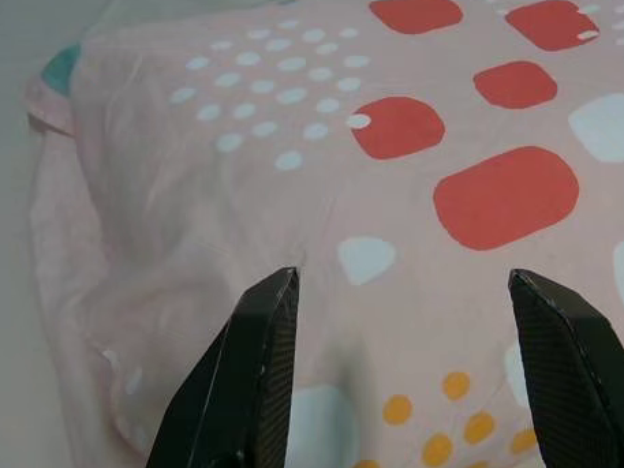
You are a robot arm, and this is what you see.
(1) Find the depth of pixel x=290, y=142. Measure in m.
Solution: Around 0.283 m.
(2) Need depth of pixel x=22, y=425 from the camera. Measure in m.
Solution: It's 0.348 m away.
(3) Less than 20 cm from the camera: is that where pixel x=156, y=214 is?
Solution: no
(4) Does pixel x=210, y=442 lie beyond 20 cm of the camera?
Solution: no
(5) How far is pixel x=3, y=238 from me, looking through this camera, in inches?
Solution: It's roughly 17.1 in from the lens.
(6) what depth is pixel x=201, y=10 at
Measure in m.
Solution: It's 0.611 m away.
